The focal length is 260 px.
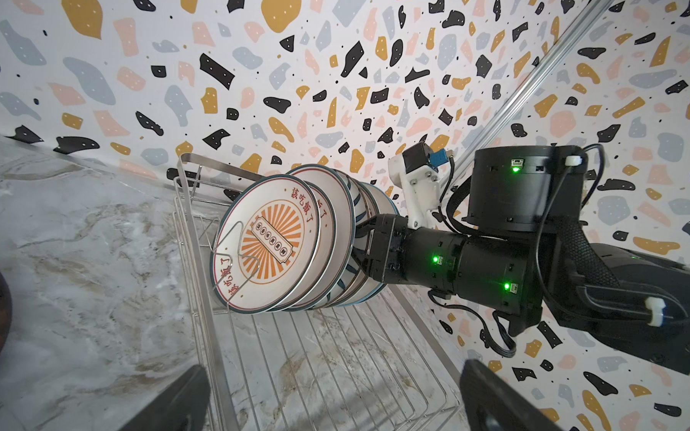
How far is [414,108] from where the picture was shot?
637mm

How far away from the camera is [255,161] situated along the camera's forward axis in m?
0.537

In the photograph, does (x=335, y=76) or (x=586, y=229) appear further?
(x=586, y=229)

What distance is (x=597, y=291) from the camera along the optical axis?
6.78 inches

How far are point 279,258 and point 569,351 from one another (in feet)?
2.141

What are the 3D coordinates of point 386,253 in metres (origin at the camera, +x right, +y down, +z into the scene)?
(0.040, 0.036, 0.254)

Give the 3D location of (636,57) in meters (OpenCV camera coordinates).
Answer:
(0.634, -0.322, 0.609)

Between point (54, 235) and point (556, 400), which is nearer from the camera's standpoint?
point (54, 235)

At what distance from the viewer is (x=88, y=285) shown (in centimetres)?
25.8

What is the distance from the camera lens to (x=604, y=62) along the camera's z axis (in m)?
0.644

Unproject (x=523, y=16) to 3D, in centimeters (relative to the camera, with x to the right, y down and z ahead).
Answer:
(39.8, -41.6, 61.8)

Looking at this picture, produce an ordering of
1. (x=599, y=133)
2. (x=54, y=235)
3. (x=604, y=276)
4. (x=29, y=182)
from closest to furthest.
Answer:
1. (x=604, y=276)
2. (x=54, y=235)
3. (x=29, y=182)
4. (x=599, y=133)

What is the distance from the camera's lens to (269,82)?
46.3cm

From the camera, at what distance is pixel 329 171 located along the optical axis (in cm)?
36.7

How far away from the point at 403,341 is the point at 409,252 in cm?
34.0

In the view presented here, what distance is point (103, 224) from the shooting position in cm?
32.0

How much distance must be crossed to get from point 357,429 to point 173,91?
0.534m

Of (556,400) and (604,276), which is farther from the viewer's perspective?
(556,400)

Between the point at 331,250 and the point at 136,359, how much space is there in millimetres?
221

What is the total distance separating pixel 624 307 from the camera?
0.539 feet

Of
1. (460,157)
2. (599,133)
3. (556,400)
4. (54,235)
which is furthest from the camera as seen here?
(460,157)

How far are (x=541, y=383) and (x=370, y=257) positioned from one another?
0.601 m

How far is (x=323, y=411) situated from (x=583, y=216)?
67.6 cm
